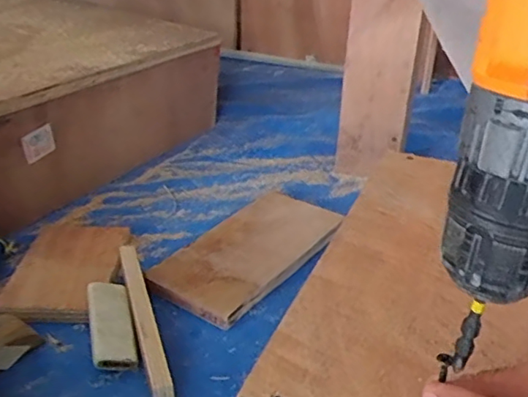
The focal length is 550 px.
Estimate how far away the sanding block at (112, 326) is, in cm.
55.0
